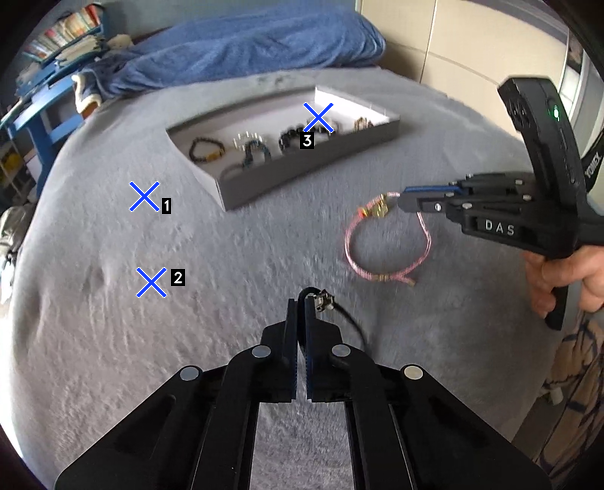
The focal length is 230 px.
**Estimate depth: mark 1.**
About 21.4 cm.

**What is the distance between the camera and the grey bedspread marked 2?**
About 15.2 cm.

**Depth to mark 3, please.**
About 33.8 cm.

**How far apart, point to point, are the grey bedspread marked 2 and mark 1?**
About 12.2 cm.

